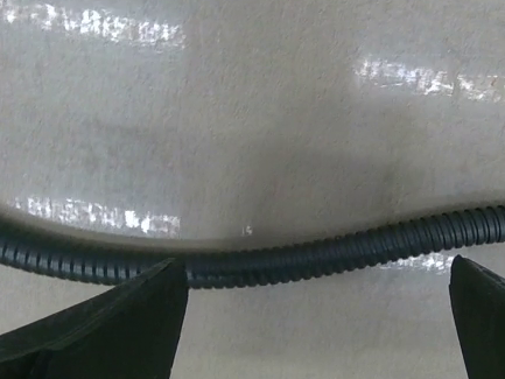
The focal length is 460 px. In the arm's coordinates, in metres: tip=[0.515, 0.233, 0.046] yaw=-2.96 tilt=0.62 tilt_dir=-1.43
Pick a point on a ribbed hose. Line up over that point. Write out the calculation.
Ribbed hose: at (7, 241)
Going straight down, the gripper lands at: (316, 246)
Gap right in the image ≈ -0.112 m
Gap up in the image ≈ 0.004 m
Image right, in the arm's axes = (cos(yaw), sin(yaw)) = (cos(-2.96), sin(-2.96)) = (-0.984, -0.181)
Image up, in the arm's axes = (-sin(yaw), cos(yaw)) = (0.181, -0.984)
Move = gap right · image right + gap up · image up = -0.112 · (-0.984, -0.181) + 0.004 · (0.181, -0.984) = (0.111, 0.016) m
New position = tip + move = (0.515, 0.233) + (0.111, 0.016) = (0.626, 0.249) m
Distance to move = √(0.111² + 0.016²) = 0.112 m
Lined up before moving (within 0.02 m)? 0.112 ≥ 0.02, so no
